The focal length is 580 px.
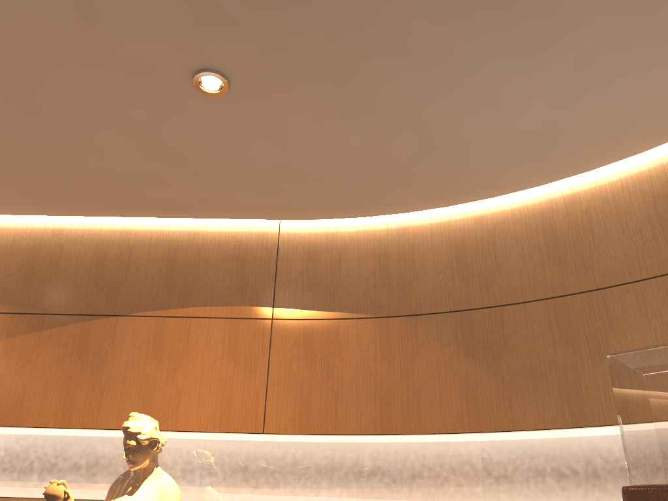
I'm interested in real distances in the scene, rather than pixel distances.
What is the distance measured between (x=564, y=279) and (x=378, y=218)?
4.37ft

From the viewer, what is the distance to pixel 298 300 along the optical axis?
3.96 metres

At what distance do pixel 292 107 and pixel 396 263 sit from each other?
1.40 meters

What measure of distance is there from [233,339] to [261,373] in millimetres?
303

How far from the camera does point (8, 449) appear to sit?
3564 mm

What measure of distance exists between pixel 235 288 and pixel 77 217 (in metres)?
1.35

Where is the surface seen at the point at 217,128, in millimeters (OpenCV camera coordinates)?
(-647, -676, 3215)

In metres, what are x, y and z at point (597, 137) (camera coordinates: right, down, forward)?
(1.45, -0.62, 3.19)

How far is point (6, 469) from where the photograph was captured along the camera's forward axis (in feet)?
11.5

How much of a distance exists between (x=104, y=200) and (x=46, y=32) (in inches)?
59.2

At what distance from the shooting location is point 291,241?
4.16m

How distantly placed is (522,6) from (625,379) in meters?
1.58

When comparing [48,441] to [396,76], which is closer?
[396,76]

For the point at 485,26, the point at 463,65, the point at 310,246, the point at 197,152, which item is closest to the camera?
the point at 485,26

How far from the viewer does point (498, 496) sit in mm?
3137

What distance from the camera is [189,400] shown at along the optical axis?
3674mm

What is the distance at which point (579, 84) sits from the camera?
2.82 meters

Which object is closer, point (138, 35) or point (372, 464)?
point (138, 35)

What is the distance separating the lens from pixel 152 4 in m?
2.47

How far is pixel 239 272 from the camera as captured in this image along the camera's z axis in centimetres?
406

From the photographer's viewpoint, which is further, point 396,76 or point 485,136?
point 485,136

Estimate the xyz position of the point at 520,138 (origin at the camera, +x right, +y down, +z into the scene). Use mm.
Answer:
(1036, -622, 3217)

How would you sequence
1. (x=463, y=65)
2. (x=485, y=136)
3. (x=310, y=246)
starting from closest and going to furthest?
(x=463, y=65)
(x=485, y=136)
(x=310, y=246)
